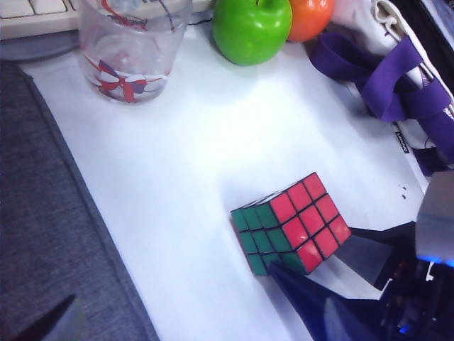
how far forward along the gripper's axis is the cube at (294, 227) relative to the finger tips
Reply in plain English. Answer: 11.4 centimetres from the fingertips.
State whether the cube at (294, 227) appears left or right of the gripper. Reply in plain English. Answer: Right, that's it.
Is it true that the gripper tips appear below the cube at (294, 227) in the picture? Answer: Yes.
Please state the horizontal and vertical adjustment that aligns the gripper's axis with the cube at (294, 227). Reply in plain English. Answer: It's 5.1 centimetres right and 6.5 centimetres down in the gripper's frame.
